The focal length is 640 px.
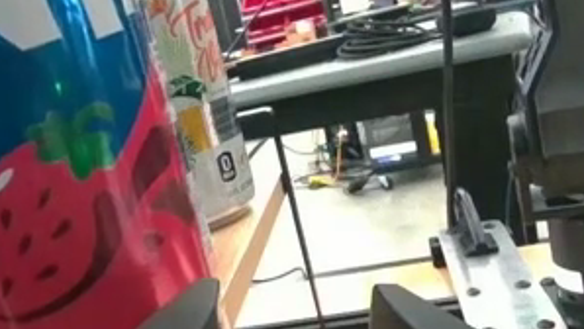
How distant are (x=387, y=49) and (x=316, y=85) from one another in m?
0.116

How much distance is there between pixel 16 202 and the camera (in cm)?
11.6

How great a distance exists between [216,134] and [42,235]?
0.117 m

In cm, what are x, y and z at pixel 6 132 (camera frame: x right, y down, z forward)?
(-5.3, -0.6, 11.5)

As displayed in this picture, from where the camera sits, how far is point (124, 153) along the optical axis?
0.126 m

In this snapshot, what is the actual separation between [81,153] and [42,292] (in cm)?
2.8

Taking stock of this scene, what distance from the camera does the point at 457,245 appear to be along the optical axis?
49.5 cm

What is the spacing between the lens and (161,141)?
0.449 ft

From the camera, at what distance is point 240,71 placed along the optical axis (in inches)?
37.09

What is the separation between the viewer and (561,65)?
0.317 m

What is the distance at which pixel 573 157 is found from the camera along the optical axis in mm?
324

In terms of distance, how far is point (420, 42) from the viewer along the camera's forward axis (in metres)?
0.840

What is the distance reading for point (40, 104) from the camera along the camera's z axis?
11.7 cm

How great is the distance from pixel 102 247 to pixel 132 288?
10 millimetres

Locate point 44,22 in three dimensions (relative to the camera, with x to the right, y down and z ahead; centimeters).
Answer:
(-4.6, -2.6, 11.6)

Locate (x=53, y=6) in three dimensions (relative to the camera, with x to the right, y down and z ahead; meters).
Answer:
(-0.045, -0.030, 0.117)
